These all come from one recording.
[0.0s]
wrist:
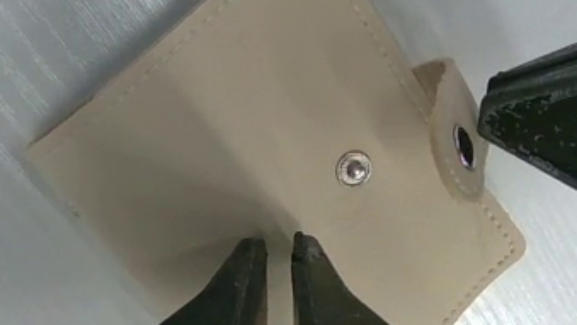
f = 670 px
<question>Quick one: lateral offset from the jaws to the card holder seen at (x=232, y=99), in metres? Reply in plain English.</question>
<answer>That's 0.01 m to the left.</answer>
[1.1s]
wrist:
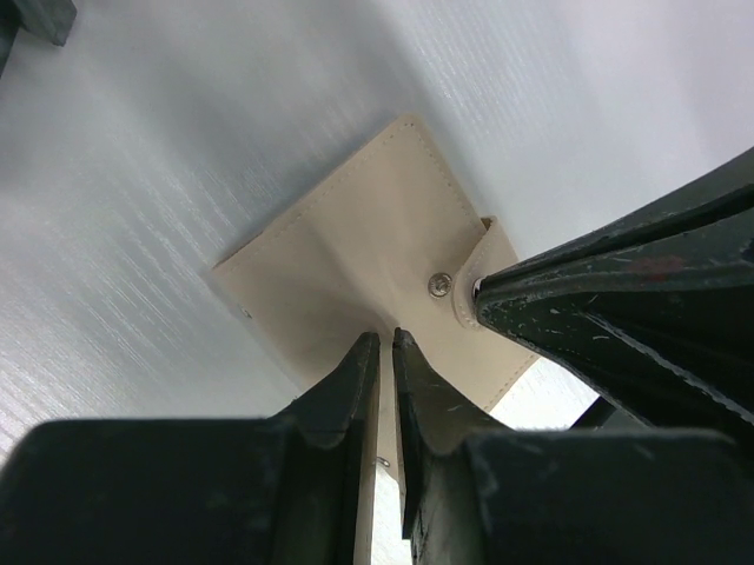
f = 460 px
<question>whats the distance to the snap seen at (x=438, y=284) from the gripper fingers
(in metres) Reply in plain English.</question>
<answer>The fingertips are 0.03 m from the snap seen at (x=438, y=284).</answer>
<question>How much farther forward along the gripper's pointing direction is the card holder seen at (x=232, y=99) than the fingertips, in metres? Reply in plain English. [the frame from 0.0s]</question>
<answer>Approx. 0.02 m.</answer>
